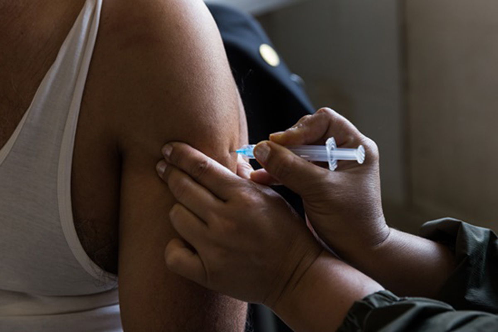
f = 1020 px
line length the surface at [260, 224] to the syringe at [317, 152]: 76 mm
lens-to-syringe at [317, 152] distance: 838 mm
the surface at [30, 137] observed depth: 876 mm
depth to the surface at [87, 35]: 881 mm
